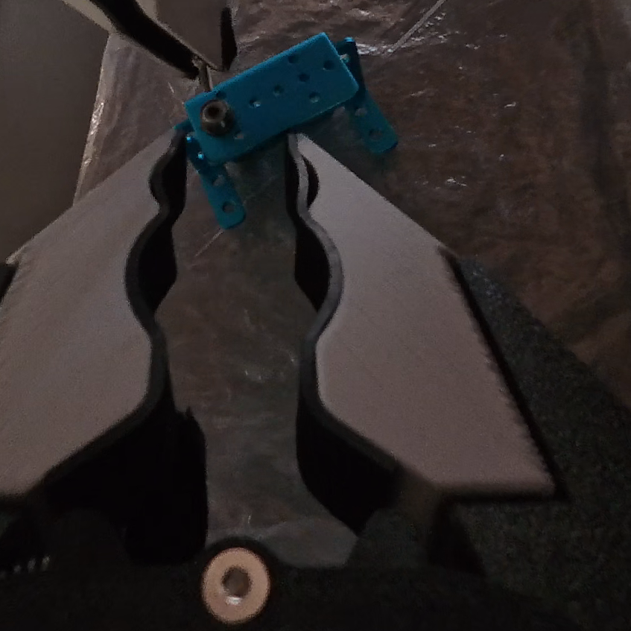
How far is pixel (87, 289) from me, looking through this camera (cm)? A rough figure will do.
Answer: Approximately 9cm.
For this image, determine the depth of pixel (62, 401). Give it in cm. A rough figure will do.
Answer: Around 7cm.
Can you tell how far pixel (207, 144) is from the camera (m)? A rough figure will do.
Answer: Maybe 0.15m.
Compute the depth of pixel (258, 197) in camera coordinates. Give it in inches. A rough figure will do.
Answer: Roughly 7in.
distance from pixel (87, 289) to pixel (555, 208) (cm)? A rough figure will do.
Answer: That's roughly 13cm.
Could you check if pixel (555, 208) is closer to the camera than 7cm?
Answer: no
